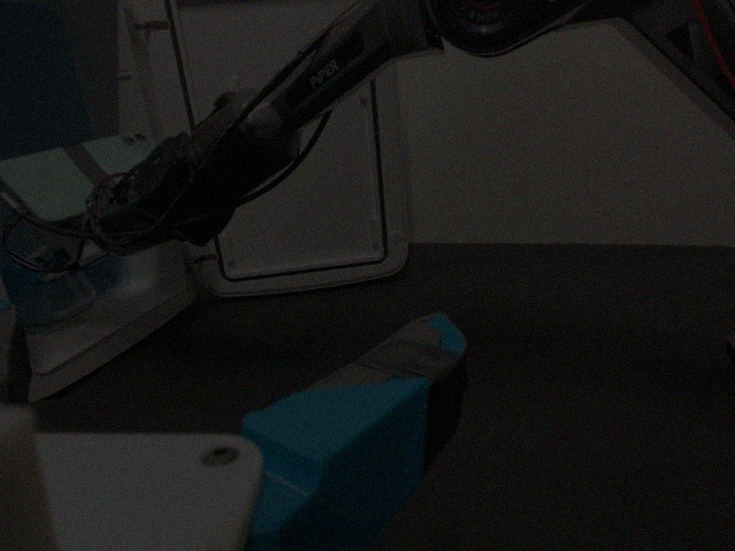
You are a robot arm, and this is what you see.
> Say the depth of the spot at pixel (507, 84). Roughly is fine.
Approx. 69 centimeters
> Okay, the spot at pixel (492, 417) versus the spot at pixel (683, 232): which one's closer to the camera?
The spot at pixel (492, 417)
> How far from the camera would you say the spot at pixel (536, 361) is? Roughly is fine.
Approx. 46 centimeters
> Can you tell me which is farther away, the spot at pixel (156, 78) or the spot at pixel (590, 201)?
The spot at pixel (590, 201)
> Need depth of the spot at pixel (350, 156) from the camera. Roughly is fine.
Approx. 61 centimeters
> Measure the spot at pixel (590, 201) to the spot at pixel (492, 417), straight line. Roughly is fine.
Approx. 44 centimeters
